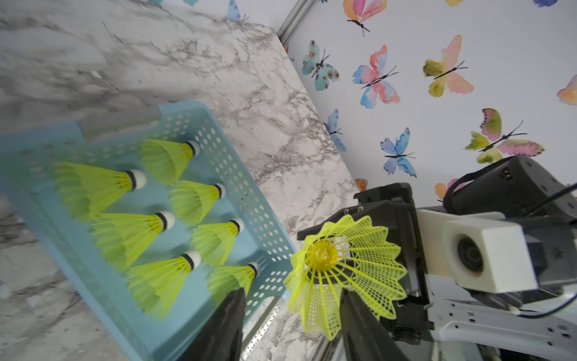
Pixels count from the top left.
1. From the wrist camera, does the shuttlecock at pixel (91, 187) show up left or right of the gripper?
left
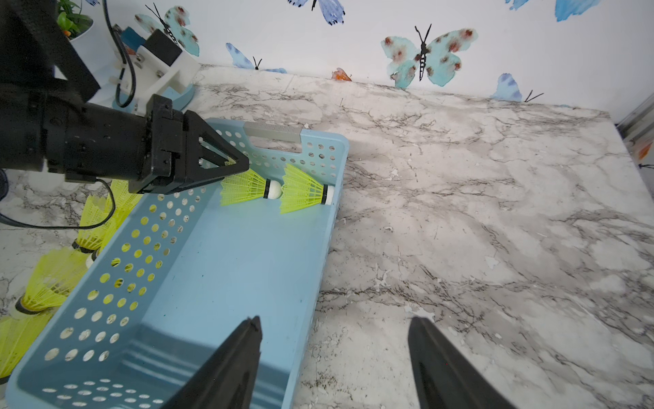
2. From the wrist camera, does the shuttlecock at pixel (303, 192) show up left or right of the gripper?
left
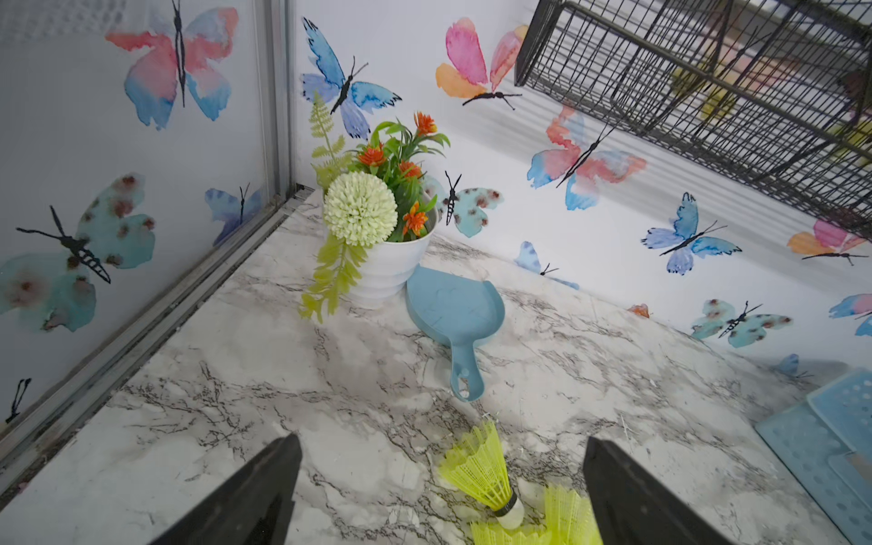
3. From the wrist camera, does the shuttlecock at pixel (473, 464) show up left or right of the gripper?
right
